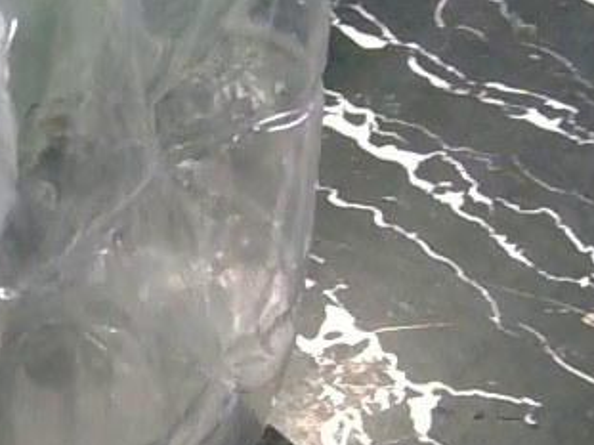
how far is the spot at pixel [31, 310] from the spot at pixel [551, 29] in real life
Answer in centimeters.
Approximately 45.1 centimeters.
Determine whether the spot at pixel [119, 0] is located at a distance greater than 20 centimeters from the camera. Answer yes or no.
No.
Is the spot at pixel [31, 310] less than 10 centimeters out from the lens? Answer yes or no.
Yes.
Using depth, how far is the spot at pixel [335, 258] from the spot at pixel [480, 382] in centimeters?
Approximately 8.5 centimeters.
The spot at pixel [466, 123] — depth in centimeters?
Approximately 45.4 centimeters.
